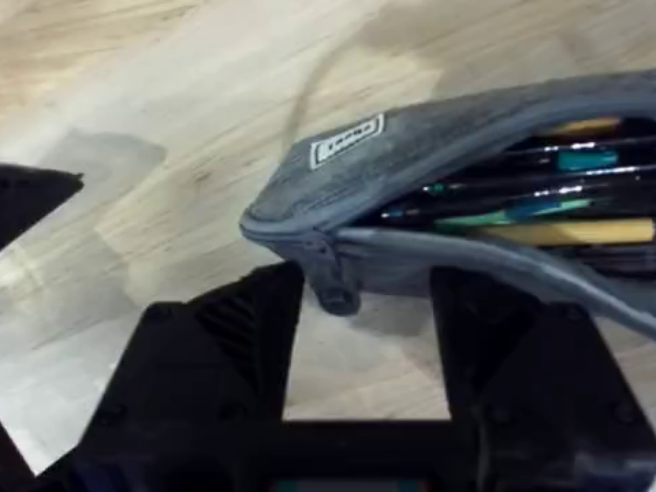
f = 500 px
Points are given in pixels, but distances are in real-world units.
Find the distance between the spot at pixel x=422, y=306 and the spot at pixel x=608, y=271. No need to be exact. 9 centimeters
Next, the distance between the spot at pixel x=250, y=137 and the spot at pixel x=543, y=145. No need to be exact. 15 centimeters
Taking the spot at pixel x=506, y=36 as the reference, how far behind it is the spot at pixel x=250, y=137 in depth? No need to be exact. 5 centimeters
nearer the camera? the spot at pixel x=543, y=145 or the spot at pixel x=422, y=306 The spot at pixel x=543, y=145
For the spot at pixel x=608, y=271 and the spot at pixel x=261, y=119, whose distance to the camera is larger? The spot at pixel x=261, y=119
